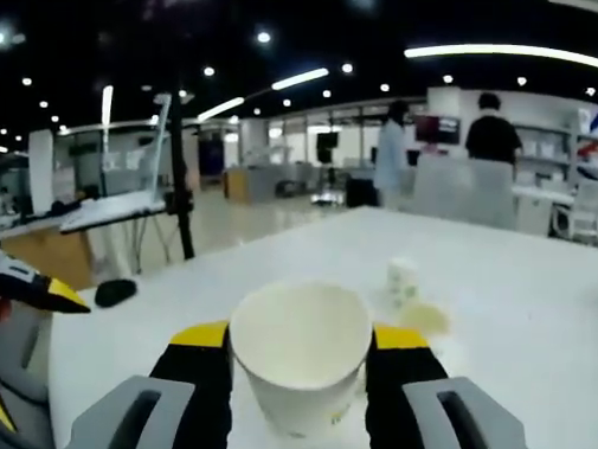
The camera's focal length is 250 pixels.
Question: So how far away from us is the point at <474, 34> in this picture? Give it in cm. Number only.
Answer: 201

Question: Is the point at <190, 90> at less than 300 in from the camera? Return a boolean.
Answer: true

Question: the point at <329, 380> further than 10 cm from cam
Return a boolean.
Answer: false

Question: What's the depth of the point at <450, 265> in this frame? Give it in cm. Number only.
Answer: 51

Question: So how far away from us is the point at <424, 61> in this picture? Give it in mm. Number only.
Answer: 3340

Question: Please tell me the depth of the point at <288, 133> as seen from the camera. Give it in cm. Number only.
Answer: 559

